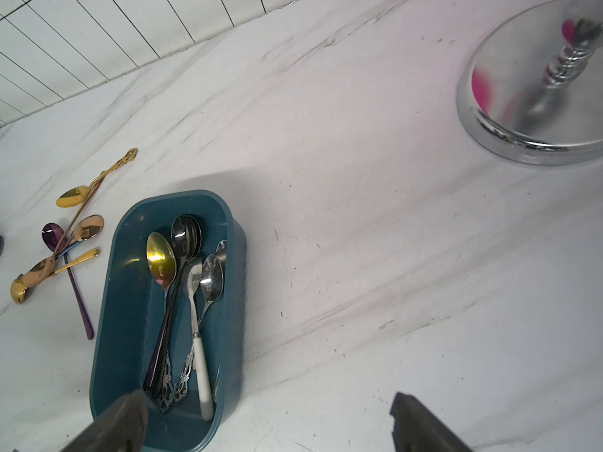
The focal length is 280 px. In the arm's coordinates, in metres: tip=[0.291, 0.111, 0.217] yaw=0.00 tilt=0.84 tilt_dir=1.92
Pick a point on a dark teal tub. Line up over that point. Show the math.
Dark teal tub: pixel (129, 312)
Going straight down, the gripper lands at: (341, 368)
Gap right in the picture: about -0.248 m
Gap up in the picture: about 0.055 m
Picture right, in the arm's axes = (cos(yaw), sin(yaw)) = (cos(0.00), sin(0.00)) = (1.000, 0.000)
Picture up, in the arm's axes = (-sin(yaw), cos(yaw)) = (0.000, 1.000)
Move = gap right * picture right + gap up * picture up = -0.248 * (1.000, 0.000) + 0.055 * (0.000, 1.000) = (-0.248, 0.055) m
Target = tip + move = (0.291, 0.111) + (-0.248, 0.055) = (0.043, 0.166) m
Distance to move = sqrt((-0.248)^2 + 0.055^2) = 0.254 m
Lined up before the move (within 0.02 m)? 0.254 >= 0.02, so no
